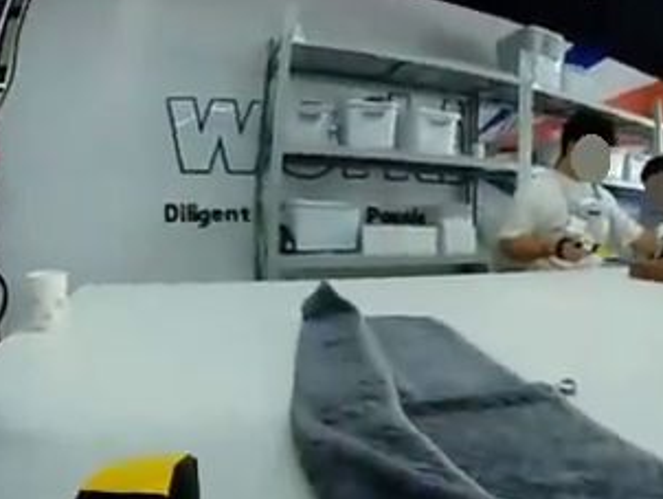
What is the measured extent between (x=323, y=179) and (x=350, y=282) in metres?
1.847

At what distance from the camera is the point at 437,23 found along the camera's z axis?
3099mm

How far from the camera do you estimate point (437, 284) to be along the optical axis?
1.148m

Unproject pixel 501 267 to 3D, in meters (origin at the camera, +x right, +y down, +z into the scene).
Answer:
(0.669, 0.070, 1.752)

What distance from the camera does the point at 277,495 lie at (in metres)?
0.265

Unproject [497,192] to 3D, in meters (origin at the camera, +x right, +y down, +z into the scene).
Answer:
(1.225, -0.434, 3.302)

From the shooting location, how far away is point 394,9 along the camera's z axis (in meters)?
2.989

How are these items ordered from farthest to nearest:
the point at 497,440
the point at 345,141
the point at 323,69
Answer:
the point at 323,69 → the point at 345,141 → the point at 497,440

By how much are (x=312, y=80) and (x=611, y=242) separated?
2.037 metres

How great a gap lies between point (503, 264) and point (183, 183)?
189.8 cm

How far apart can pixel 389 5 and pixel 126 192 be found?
2139 millimetres

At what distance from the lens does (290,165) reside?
2884 millimetres

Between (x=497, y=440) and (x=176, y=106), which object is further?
(x=176, y=106)

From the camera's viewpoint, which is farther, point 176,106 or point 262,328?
point 176,106

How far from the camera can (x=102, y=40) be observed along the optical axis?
2399mm

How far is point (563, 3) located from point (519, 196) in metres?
2.322

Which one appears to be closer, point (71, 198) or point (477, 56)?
point (71, 198)

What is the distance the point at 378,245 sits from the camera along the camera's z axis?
261.8 cm

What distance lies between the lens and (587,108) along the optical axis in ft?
9.615

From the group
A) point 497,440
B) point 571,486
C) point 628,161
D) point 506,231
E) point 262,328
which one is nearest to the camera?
point 571,486

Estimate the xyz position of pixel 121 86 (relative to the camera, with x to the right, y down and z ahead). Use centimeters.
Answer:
(-131.8, -94.6, 249.8)

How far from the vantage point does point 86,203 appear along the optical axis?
249.5 cm

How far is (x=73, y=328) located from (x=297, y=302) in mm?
437
